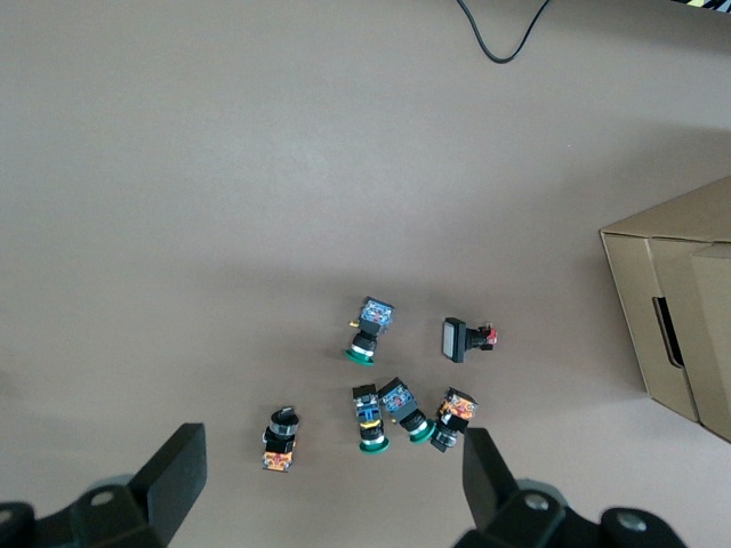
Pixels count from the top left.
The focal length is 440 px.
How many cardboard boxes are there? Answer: Just one.
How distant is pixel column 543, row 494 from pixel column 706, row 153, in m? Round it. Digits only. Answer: 0.63
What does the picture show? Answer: Several small, dark toy-like objects with colourful patterns lie on a plain grey surface between two black gripper fingers, with a cardboard box at the right and a dark cable at the top.
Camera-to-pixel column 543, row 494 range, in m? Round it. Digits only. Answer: 0.11
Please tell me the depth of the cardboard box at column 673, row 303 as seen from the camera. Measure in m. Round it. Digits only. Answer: 0.47
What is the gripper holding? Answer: The gripper isn't holding anything; its fingers are open.
